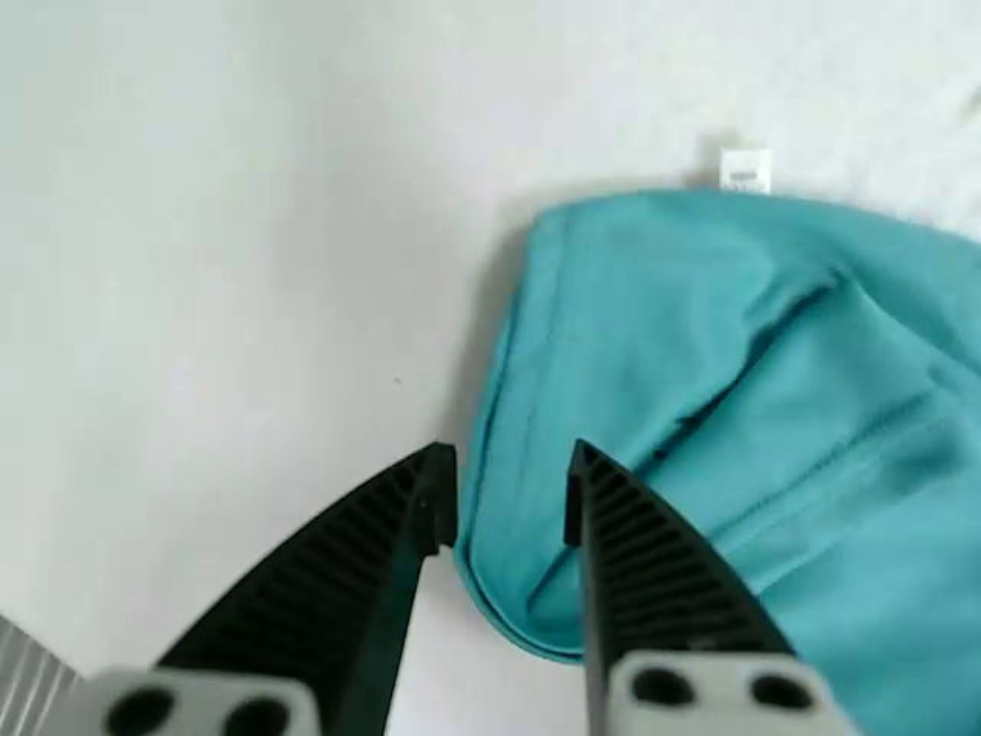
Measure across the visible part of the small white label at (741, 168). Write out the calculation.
True span ≈ 1.5 cm
Opposite edges: (718, 167), (770, 171)
Apparent span = sqrt((770 - 718)^2 + (171 - 167)^2) = 52 px
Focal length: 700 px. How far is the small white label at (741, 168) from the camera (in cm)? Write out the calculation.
Distance = focal length * true span / apparent span = 700 * 1.5 / 52 = 20.2 cm
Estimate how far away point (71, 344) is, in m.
0.27
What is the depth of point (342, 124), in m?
0.24
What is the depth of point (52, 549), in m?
0.27
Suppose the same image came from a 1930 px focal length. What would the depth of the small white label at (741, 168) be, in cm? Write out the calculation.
Distance = focal length * true span / apparent span = 1930 * 1.5 / 52 = 55.7 cm
